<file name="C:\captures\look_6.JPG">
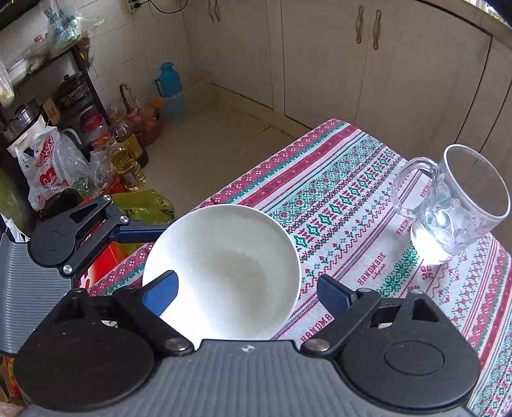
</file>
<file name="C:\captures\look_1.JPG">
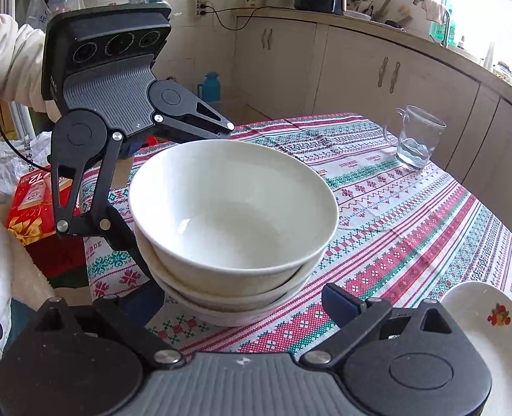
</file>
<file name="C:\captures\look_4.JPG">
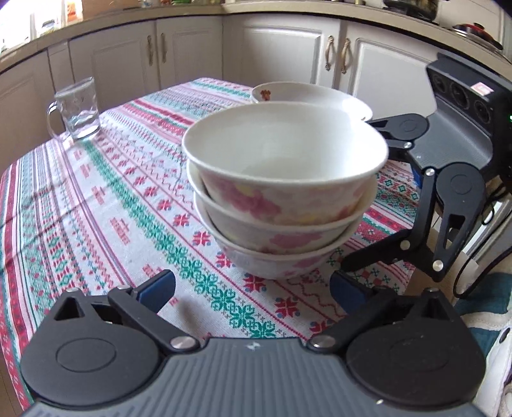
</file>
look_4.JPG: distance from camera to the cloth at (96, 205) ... 8.3in.
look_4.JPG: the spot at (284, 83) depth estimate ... 14.2in.
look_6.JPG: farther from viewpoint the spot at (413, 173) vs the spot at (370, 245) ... The spot at (413, 173).
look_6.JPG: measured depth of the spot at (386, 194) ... 9.3in.
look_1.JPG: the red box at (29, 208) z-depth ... 15.3in.
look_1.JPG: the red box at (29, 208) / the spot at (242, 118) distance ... 61.1in.
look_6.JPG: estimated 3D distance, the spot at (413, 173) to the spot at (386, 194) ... 2.5in.
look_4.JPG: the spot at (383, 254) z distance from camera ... 5.6in.
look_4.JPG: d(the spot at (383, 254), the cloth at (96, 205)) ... 10.3in.
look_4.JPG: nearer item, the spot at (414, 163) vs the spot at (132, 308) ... The spot at (132, 308).
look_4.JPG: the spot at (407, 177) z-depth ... 10.0in.
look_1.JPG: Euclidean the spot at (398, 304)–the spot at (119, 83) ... 11.5in.
